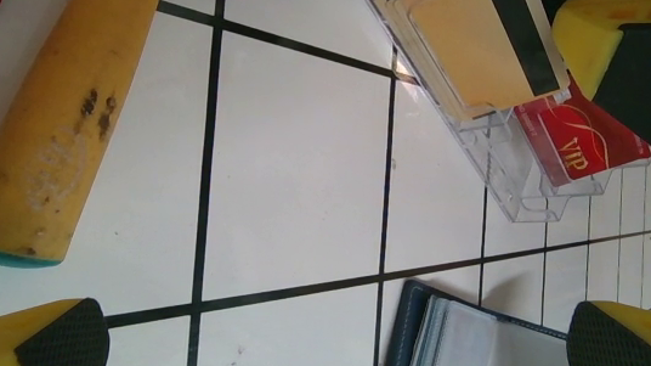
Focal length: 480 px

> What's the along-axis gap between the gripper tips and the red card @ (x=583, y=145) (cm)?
19.3 centimetres
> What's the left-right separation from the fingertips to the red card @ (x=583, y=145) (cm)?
15.1 centimetres to the right
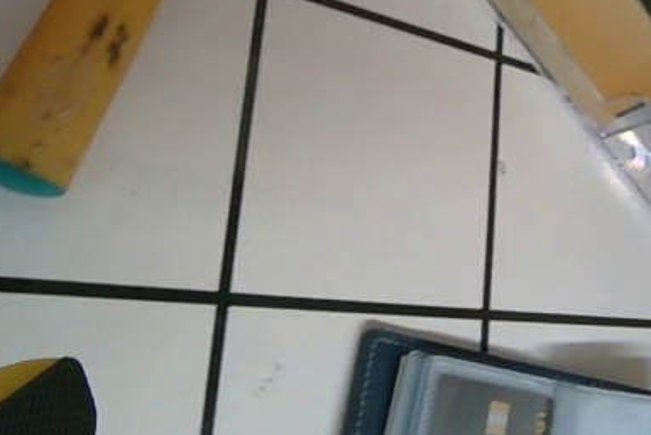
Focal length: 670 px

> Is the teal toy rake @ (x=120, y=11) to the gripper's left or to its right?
Left
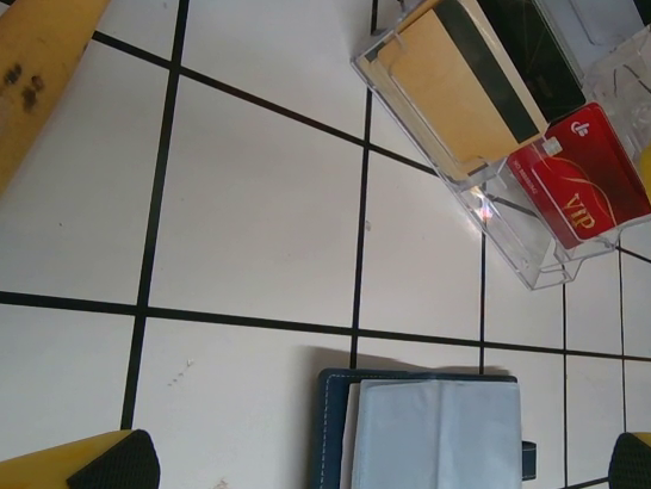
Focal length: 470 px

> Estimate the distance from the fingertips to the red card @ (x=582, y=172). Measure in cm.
24.8 centimetres
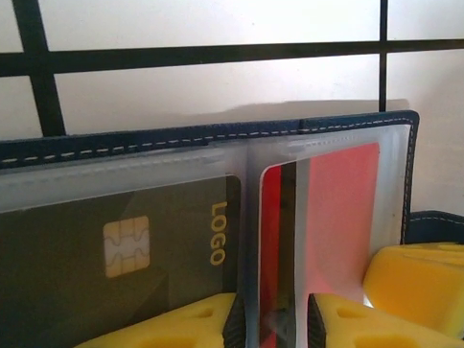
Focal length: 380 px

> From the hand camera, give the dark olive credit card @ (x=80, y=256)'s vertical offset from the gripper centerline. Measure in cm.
2.9 centimetres up
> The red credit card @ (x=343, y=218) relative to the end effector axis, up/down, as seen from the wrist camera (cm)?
1.0 centimetres up
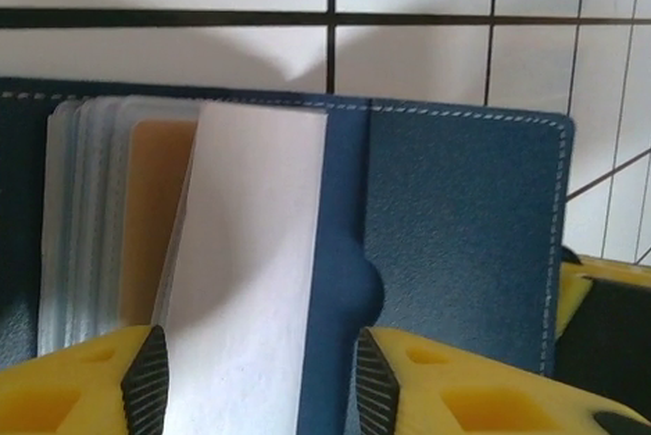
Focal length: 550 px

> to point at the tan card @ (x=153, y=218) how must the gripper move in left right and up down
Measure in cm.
2.0 centimetres to the left and 1.7 centimetres up
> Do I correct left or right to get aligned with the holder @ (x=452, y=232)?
Right
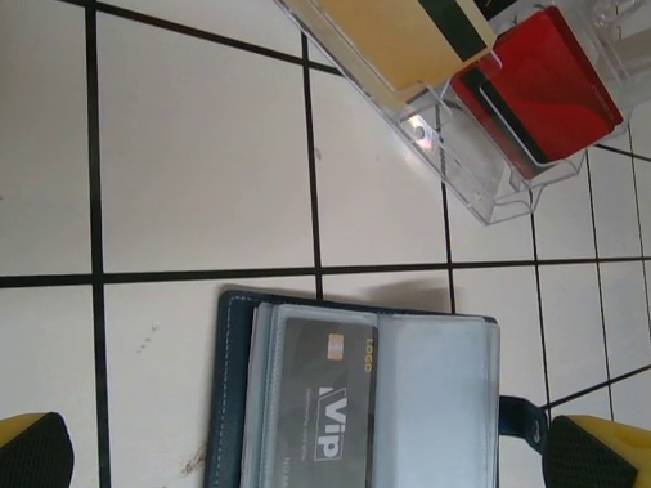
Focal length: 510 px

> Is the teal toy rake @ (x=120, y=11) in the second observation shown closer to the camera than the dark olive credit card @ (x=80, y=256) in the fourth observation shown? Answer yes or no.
No
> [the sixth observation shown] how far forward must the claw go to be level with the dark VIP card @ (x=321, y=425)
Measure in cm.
9.1 centimetres
